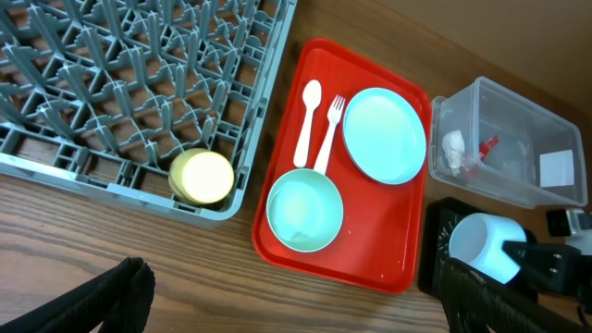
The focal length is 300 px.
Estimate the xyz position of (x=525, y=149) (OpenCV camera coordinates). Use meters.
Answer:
(0.555, -0.042, 0.719)

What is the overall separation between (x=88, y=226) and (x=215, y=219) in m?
0.17

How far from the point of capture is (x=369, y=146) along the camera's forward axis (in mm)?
549

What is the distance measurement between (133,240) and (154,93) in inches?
8.05

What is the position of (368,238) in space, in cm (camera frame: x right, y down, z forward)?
(12.3, 12.2, 51.3)

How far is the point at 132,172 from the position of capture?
392 millimetres

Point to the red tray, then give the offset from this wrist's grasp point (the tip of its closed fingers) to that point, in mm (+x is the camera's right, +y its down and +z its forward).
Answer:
(371, 268), offset (126, 137, 407)

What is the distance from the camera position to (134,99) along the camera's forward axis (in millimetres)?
423

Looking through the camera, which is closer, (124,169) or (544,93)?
(124,169)

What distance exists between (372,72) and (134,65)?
16.41 inches

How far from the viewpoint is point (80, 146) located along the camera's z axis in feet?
1.25

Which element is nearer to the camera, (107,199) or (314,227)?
(107,199)

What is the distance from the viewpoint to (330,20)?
585mm

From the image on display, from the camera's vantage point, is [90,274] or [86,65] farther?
[86,65]

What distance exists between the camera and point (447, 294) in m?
0.09

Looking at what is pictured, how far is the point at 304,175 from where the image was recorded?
17.81 inches

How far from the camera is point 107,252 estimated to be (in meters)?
0.37

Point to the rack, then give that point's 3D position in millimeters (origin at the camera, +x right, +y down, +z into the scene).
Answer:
[139,83], at (-220, -116, 415)

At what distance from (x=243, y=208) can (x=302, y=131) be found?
0.16 m
